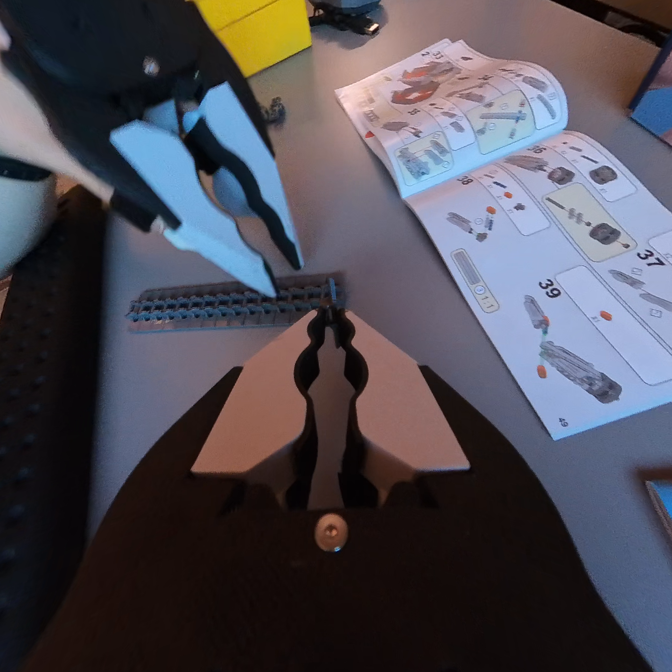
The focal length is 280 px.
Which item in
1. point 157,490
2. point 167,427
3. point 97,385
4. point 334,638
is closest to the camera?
point 334,638

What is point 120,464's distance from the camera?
187mm

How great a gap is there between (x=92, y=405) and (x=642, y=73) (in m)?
0.478

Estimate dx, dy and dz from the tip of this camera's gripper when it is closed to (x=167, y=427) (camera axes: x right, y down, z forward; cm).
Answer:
(-11.2, 7.5, 3.7)

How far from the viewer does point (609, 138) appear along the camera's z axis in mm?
196

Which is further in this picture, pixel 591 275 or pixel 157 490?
pixel 591 275

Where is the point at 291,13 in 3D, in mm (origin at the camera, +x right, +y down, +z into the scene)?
(-52, -373, 326)

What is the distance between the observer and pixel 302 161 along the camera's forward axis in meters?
0.270

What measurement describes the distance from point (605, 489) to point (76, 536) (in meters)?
0.282

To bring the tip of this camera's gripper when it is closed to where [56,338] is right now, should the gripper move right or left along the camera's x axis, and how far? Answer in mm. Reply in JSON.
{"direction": "left", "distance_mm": 217}

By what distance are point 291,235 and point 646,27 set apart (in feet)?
1.143

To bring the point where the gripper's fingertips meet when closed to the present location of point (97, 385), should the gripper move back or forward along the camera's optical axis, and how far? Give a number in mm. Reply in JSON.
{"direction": "forward", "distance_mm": 67}

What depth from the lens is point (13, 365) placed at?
220mm

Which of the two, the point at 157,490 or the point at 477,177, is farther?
the point at 477,177

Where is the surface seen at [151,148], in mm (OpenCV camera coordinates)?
(-82, -84, 125)

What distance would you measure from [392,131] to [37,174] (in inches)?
11.12

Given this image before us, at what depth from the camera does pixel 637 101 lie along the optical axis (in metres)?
0.190

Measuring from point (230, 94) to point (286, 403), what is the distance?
166 millimetres

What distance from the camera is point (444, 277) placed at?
184 mm

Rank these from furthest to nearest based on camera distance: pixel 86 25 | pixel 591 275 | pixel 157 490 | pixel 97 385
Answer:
pixel 97 385
pixel 591 275
pixel 86 25
pixel 157 490

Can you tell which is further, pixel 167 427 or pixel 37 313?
pixel 37 313

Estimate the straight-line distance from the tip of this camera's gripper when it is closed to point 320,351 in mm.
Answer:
41

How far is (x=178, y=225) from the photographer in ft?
0.443

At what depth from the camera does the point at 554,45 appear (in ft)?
0.810

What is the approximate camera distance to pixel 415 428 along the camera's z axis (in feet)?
0.241

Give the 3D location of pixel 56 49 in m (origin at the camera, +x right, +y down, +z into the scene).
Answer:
(-0.101, -0.104, 0.102)

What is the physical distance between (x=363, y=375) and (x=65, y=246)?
33.7cm
